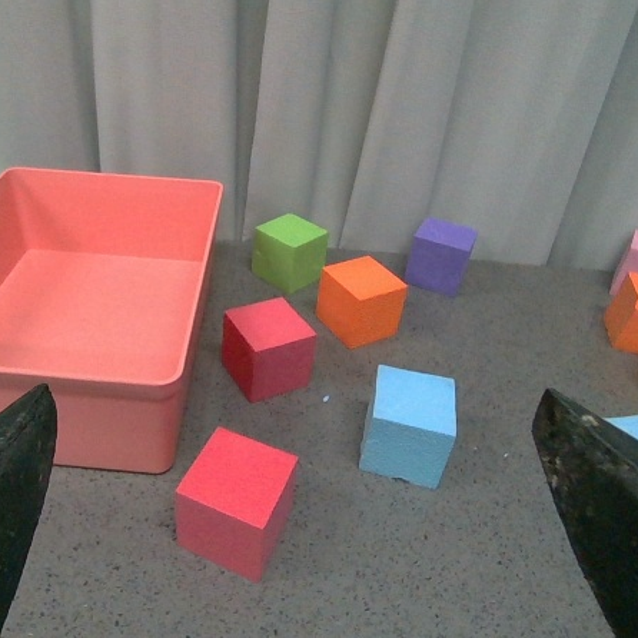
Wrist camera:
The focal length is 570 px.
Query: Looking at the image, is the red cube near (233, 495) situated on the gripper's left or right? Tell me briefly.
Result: The lateral correction needed for the red cube near (233, 495) is to the left.
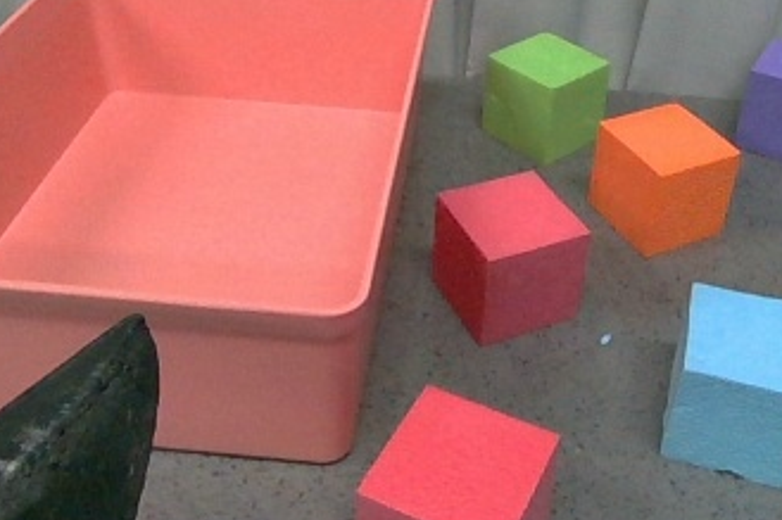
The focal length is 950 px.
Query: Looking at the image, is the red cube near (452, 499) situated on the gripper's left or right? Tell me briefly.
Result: The lateral correction needed for the red cube near (452, 499) is to the left.
